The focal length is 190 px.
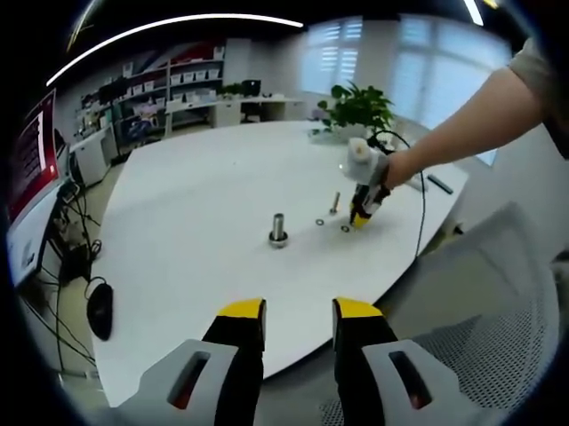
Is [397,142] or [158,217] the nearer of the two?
[158,217]

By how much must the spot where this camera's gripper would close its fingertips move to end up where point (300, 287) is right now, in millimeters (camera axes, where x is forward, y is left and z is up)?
(173, -7, -68)

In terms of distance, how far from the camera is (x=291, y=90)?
368.0cm

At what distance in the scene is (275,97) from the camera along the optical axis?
10.275 feet

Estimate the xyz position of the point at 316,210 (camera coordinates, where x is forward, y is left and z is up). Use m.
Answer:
(0.462, -0.045, 0.014)

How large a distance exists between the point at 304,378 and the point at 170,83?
5.69 m

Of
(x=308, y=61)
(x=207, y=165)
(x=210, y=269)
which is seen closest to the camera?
(x=210, y=269)

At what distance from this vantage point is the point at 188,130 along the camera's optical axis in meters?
3.32

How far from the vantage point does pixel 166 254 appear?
11.94 inches

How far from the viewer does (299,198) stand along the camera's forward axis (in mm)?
494

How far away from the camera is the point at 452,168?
115.1cm

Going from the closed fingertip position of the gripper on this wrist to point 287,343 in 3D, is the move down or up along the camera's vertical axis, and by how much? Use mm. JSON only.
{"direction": "down", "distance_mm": 128}

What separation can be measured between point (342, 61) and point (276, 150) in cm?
311.5

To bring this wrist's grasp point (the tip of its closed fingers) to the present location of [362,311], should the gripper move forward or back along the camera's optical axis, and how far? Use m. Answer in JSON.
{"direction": "back", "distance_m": 0.039}

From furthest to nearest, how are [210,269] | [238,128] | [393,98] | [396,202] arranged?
1. [393,98]
2. [238,128]
3. [396,202]
4. [210,269]

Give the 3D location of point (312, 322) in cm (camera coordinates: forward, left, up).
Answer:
(25.1, -2.2, -15.9)

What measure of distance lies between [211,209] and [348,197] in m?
0.37

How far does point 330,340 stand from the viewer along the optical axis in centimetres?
23.2

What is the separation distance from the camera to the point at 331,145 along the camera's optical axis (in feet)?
2.92

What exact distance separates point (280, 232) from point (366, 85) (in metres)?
3.04

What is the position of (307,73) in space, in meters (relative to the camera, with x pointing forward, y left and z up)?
(3.163, -0.202, 3.057)

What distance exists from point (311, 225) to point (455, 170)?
149.4 cm

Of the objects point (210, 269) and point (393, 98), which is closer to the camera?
point (210, 269)

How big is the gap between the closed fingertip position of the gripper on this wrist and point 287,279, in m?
0.19

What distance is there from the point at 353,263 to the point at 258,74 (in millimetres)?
5740

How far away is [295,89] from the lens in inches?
140.87

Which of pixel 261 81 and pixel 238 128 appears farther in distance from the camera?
pixel 261 81
